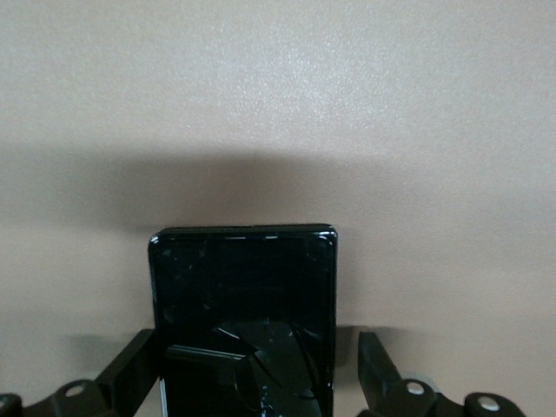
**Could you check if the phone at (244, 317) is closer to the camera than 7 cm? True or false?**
False.

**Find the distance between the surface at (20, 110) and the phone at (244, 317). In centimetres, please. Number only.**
11.0

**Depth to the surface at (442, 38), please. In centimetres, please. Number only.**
12.1

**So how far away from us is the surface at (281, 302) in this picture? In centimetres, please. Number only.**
12.8

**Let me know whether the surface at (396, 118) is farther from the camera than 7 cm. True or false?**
True.

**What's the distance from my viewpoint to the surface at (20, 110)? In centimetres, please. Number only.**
11.8

